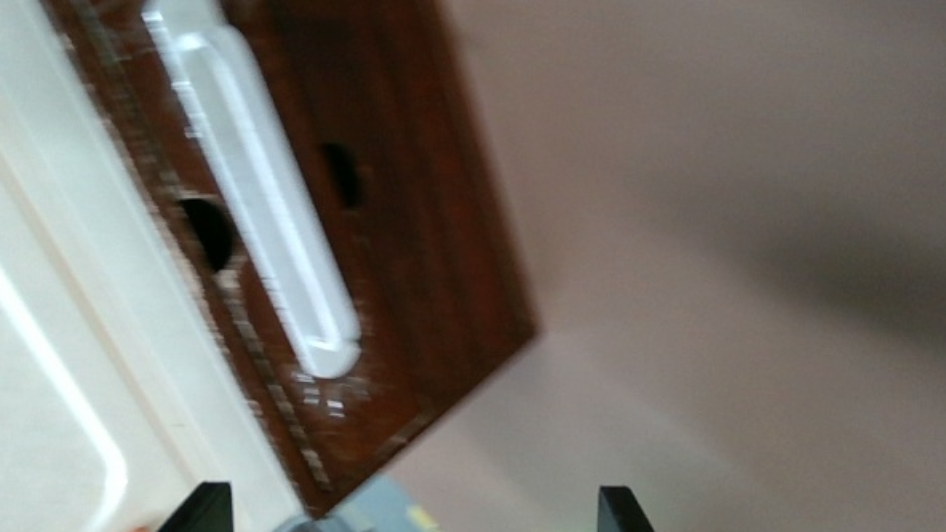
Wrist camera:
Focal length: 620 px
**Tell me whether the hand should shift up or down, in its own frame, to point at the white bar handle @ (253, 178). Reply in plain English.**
For pointing at the white bar handle @ (253, 178), the required vertical shift in the tool frame is up.

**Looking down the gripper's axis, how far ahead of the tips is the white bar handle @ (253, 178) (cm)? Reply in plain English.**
The along-axis distance from the fingertips to the white bar handle @ (253, 178) works out to 15.2 cm.

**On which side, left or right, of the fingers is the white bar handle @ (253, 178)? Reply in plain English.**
With the gripper as reference, the white bar handle @ (253, 178) sits to the left.

